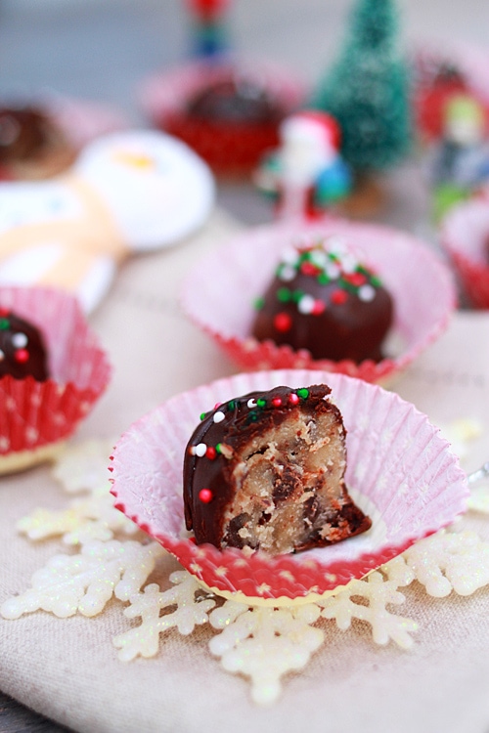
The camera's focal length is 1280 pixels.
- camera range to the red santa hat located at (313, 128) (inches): 15.0
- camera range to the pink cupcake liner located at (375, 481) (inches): 10.2
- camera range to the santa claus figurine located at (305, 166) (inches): 15.0
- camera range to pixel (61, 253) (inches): 13.5
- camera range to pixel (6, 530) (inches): 10.6
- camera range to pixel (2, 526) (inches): 10.6
